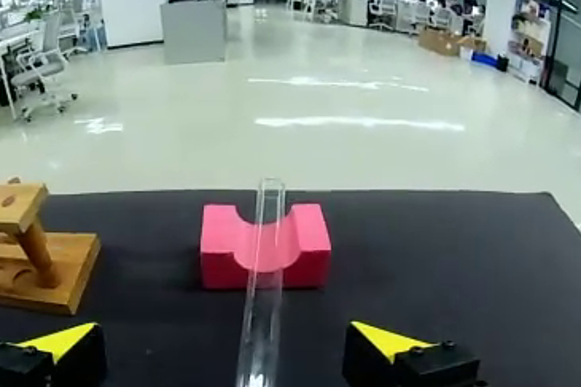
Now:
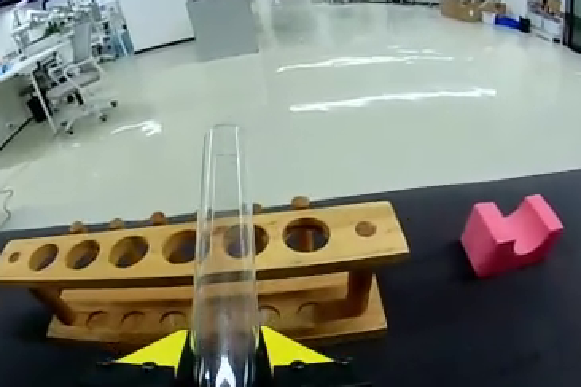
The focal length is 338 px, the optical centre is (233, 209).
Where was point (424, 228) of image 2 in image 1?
[180, 226]
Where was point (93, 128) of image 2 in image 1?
[52, 118]
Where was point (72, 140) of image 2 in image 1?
[29, 128]
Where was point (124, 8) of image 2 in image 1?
[104, 3]
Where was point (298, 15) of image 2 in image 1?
[278, 30]
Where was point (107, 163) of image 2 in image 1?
[56, 153]
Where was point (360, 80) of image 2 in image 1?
[318, 99]
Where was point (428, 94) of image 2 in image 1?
[385, 120]
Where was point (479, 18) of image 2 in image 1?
[457, 52]
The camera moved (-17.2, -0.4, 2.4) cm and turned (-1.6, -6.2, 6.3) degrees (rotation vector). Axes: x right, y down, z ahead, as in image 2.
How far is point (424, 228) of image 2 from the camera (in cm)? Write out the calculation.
Match in image 1: (180, 226)
Lens distortion: too large to triangulate
Depth ≈ 24.5 cm
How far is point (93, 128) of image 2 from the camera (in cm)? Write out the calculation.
Match in image 1: (52, 118)
Lens distortion: too large to triangulate
Depth ≈ 265.3 cm
